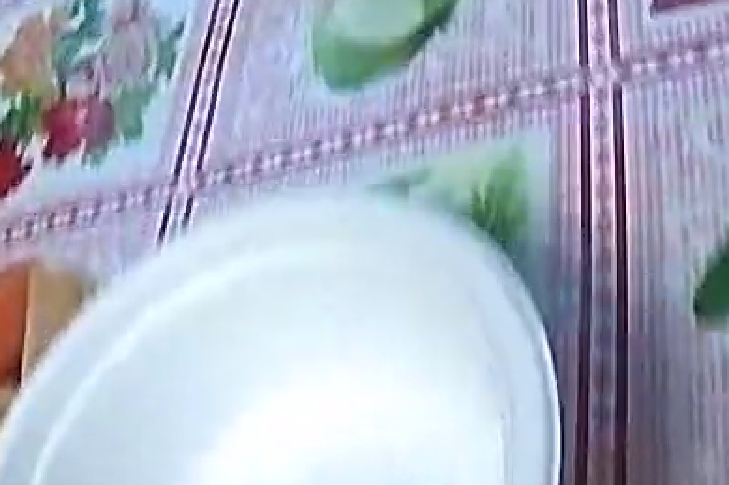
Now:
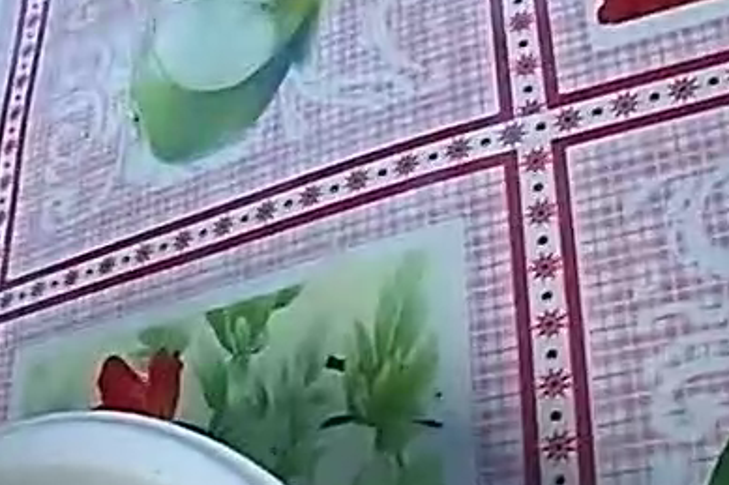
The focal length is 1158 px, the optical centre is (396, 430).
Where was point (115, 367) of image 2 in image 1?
hidden
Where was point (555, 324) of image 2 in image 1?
[607, 190]
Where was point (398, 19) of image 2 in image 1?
[514, 4]
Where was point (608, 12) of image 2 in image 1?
[656, 6]
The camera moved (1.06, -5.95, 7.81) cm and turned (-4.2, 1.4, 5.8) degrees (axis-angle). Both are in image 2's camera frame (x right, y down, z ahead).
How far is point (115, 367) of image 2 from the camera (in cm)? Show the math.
Match in image 1: hidden, so can't triangulate
Depth ≈ 20.5 cm
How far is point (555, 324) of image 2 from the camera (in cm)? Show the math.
Match in image 1: (607, 190)
Lens distortion: too large to triangulate
Depth ≈ 16.4 cm
